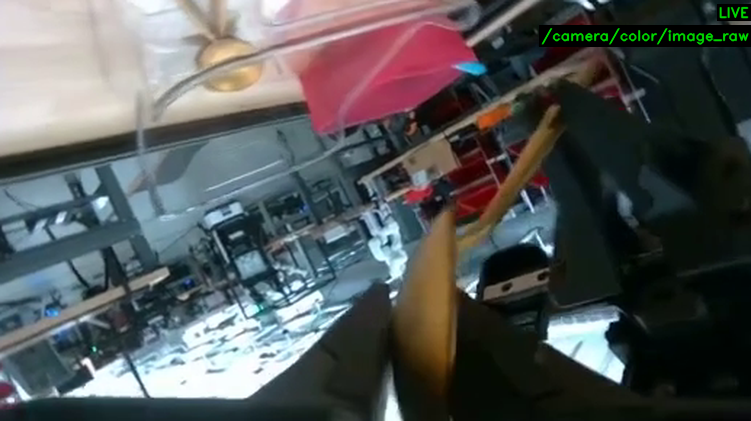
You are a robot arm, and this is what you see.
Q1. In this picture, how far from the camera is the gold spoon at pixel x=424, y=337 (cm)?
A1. 7.9cm

